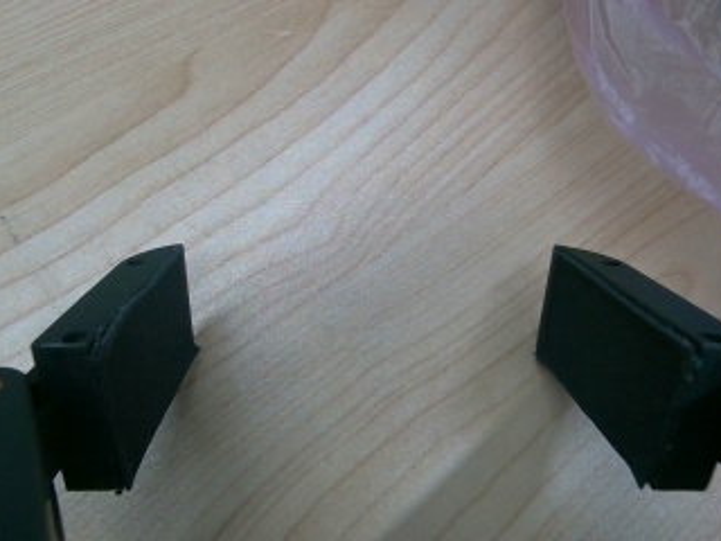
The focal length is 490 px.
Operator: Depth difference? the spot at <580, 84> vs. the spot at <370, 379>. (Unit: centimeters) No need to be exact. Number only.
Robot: 4
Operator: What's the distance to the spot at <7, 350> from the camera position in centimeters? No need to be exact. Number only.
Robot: 10
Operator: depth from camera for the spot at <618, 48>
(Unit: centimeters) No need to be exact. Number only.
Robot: 15
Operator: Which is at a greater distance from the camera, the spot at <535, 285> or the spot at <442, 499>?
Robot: spot at <535, 285>
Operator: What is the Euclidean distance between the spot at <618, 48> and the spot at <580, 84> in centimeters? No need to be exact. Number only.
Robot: 2
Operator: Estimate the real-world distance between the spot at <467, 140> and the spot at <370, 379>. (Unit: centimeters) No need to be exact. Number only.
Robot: 7
